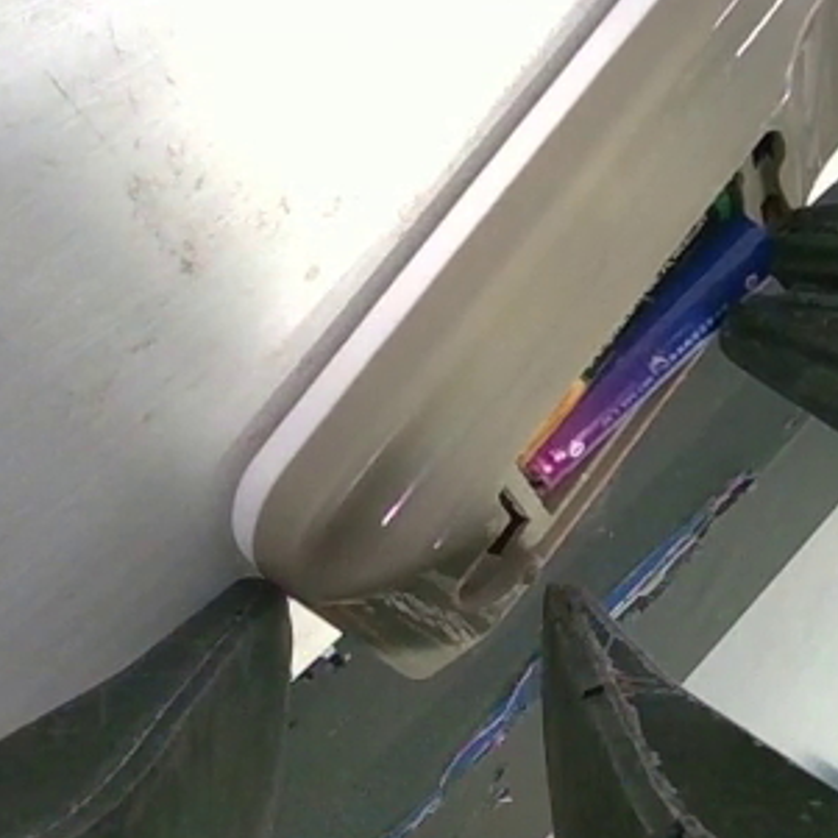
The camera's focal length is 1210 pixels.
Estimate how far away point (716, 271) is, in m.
0.147
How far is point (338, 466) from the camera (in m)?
0.127
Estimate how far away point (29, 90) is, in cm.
9.3
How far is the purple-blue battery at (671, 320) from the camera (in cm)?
14.9
